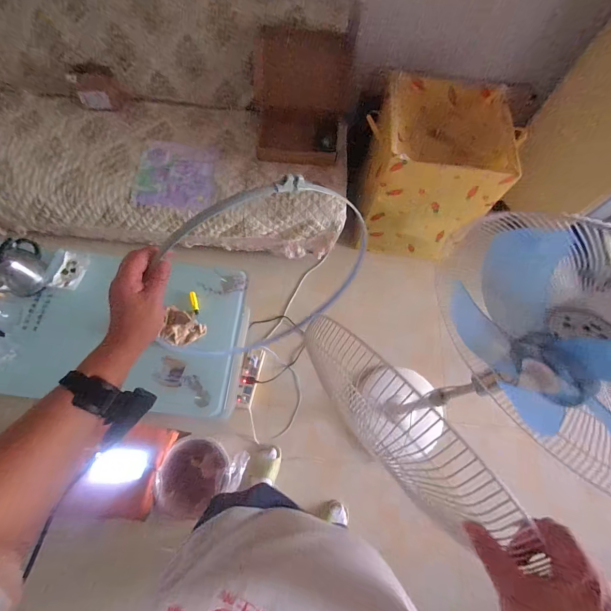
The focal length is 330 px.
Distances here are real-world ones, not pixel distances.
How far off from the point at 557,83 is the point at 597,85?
0.15 m

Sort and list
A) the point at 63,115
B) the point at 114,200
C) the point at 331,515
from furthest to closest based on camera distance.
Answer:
the point at 63,115
the point at 114,200
the point at 331,515

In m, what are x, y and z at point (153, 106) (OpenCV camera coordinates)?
(-0.738, -0.967, 1.574)

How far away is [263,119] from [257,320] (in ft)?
3.08

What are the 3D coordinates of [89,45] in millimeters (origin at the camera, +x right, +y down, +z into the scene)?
(-1030, -1235, 1538)

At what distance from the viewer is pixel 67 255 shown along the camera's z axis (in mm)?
1174

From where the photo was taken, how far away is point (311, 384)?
4.948 ft

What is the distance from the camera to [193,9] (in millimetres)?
1377

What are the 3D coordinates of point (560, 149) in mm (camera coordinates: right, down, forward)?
(1092, -670, 1420)

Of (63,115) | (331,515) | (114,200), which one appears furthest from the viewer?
(63,115)

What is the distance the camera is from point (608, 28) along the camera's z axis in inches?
45.74

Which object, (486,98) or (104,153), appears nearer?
(486,98)

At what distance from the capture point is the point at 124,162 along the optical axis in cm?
148.3

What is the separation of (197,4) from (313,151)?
74.5 centimetres

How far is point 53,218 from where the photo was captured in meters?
1.52

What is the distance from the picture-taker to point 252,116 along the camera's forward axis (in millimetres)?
1518

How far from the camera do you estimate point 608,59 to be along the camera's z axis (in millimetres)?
1190

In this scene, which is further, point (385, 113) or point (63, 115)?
point (63, 115)

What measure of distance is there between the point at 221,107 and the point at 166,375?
1.26 meters

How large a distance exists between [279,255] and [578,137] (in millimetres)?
1359

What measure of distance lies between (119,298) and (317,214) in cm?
114.7

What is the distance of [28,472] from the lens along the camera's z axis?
0.33 m

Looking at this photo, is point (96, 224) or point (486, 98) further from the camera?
point (96, 224)
